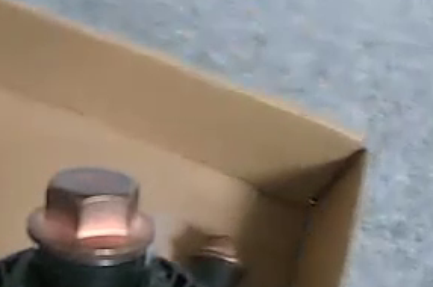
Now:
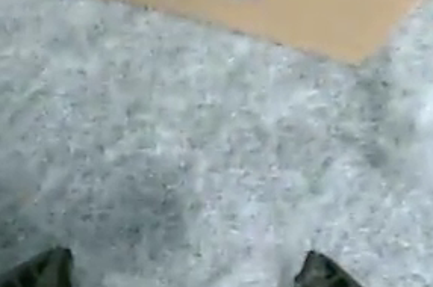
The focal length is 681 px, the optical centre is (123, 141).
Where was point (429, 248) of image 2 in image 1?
out of view
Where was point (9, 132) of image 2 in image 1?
out of view
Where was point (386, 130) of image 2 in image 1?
out of view
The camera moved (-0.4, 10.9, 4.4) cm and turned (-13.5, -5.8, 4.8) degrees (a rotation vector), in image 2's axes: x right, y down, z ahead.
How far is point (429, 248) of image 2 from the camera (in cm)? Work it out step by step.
Same point in image 1: out of view, so can't triangulate
Depth ≈ 16.6 cm
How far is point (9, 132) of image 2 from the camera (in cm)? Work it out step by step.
Same point in image 1: out of view, so can't triangulate
Depth ≈ 17.3 cm
